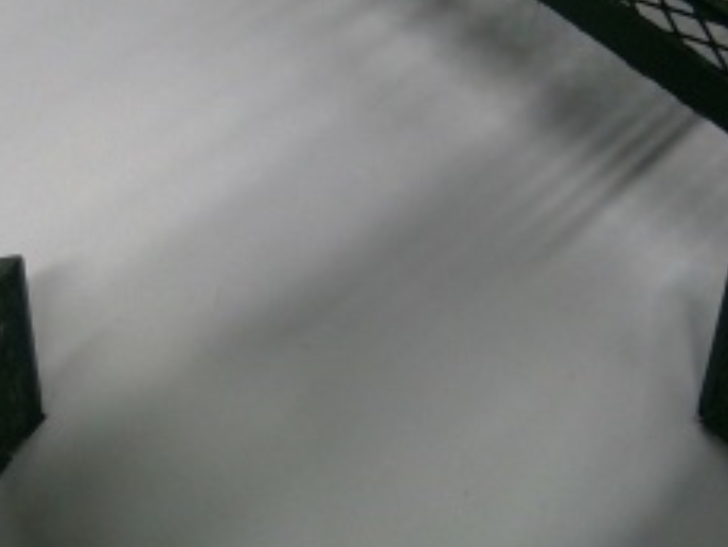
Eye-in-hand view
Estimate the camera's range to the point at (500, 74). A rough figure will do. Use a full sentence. The z-distance from the camera to the point at (500, 74) is 7 inches.
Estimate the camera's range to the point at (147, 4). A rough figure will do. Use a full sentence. The z-distance from the camera to the point at (147, 4) is 6 inches.
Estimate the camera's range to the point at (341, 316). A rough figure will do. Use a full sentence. The z-distance from the camera to the point at (341, 316) is 5 inches.
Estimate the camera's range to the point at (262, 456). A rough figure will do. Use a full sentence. The z-distance from the camera to the point at (262, 456) is 5 inches.
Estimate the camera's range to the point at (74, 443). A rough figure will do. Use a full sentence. The z-distance from the camera to the point at (74, 443) is 4 inches.
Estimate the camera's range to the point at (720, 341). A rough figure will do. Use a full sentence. The z-distance from the camera to the point at (720, 341) is 4 inches.
